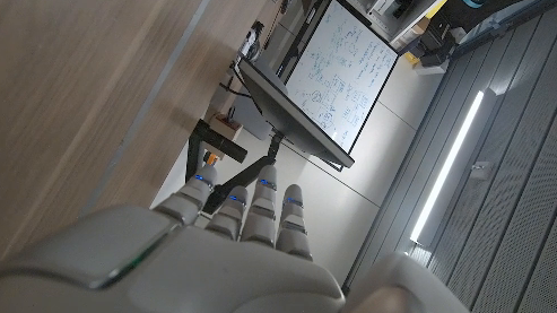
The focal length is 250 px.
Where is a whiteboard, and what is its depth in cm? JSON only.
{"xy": [337, 80], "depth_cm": 220.1}
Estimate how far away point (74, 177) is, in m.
0.24
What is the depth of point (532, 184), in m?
1.42
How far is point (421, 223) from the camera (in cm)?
186.0
